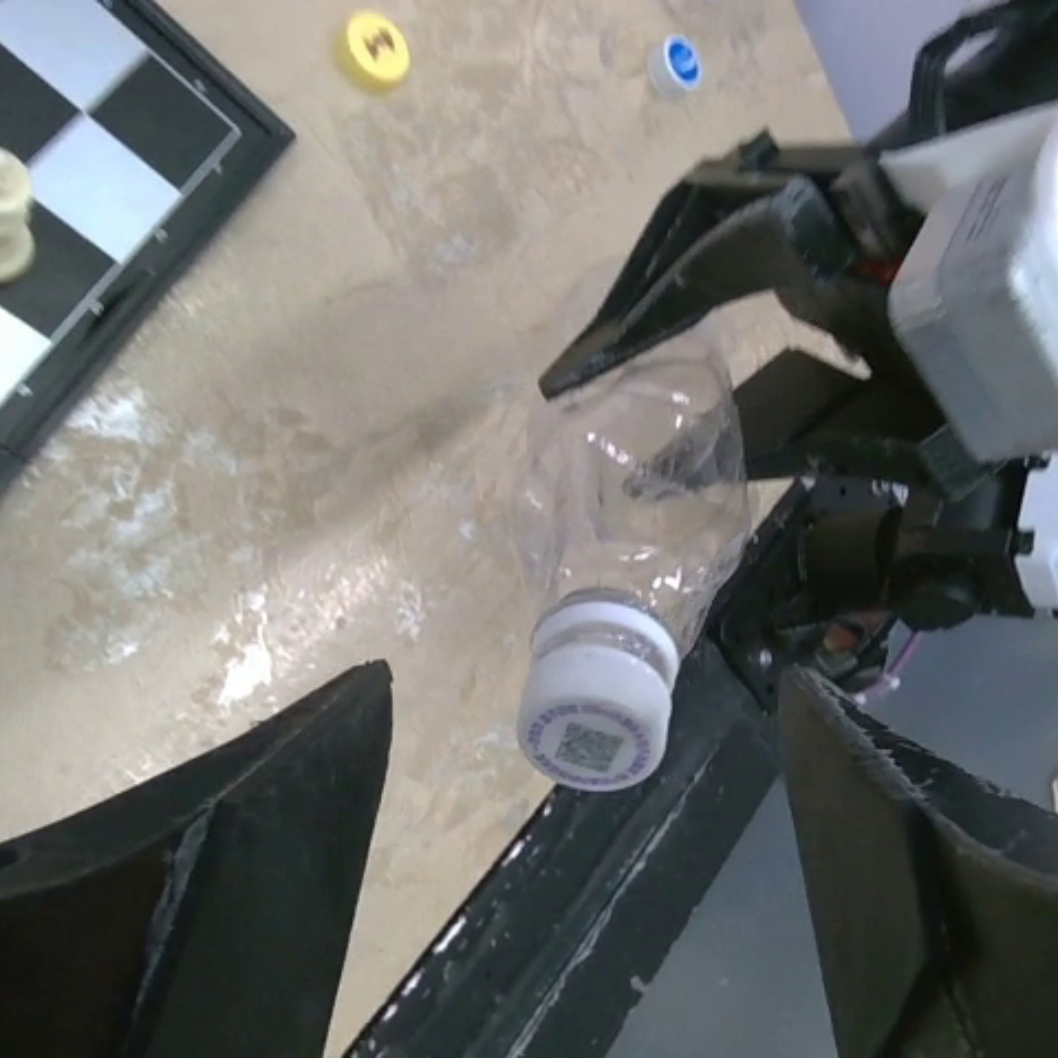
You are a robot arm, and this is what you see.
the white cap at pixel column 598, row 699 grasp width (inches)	1.1
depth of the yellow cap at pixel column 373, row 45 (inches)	14.4
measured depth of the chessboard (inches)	11.5
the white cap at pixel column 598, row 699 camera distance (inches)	6.4
